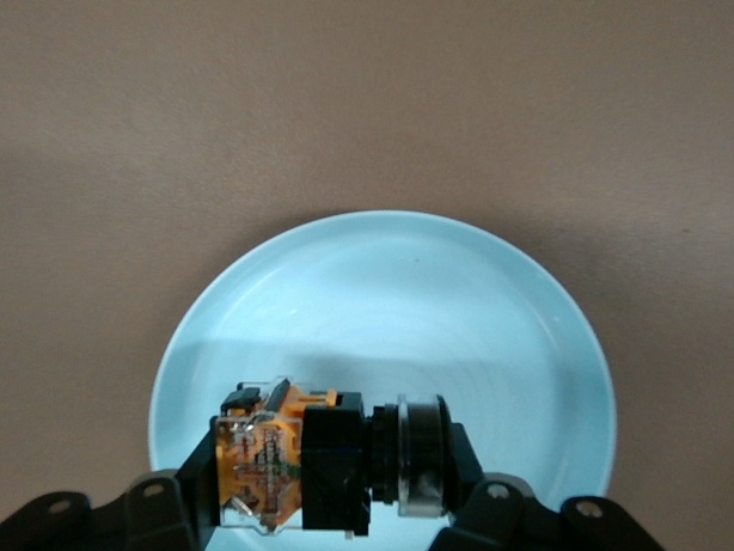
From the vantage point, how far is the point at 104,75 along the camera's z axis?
18.1 cm

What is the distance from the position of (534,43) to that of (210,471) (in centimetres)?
19.3

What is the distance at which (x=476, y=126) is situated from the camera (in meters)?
0.19

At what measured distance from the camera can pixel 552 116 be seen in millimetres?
189

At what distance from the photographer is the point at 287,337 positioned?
0.628ft

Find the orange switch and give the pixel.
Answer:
[305, 463]

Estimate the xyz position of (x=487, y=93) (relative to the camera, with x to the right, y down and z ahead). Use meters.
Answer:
(0.048, -0.073, 0.187)

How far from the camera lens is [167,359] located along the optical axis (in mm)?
179

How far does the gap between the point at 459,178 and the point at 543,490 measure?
13.9 centimetres

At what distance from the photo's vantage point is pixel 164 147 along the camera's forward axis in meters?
0.19

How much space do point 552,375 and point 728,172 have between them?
0.11 meters

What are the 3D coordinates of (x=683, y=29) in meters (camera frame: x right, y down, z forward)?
(0.126, -0.099, 0.186)

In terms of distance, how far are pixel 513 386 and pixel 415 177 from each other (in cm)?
9.7

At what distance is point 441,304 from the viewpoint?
0.19 meters

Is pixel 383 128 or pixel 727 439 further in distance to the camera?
pixel 727 439

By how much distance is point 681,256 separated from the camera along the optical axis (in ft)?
0.65

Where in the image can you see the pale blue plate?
(399, 301)

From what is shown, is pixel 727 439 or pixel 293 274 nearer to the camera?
pixel 293 274

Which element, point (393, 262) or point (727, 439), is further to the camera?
point (727, 439)
